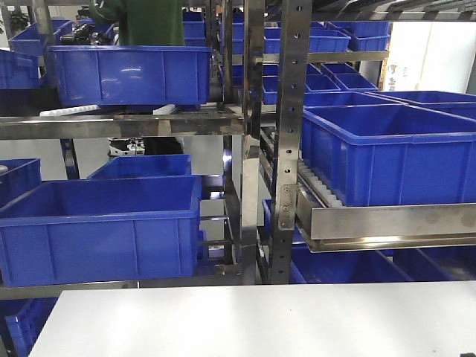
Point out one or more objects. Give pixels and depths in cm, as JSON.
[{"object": "large blue plastic bin", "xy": [107, 228], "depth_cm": 85.1}, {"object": "upper blue plastic bin", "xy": [85, 74], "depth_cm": 111.4}, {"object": "right blue plastic bin", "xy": [381, 154], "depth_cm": 74.4}]
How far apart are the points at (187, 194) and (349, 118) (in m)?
0.57
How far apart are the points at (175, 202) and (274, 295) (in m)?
0.51
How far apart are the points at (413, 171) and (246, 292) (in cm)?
43.4
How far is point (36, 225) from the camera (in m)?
0.82
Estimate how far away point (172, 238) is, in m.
0.87
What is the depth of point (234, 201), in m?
1.50
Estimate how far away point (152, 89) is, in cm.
112.2
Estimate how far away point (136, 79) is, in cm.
111.4
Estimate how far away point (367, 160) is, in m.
0.74
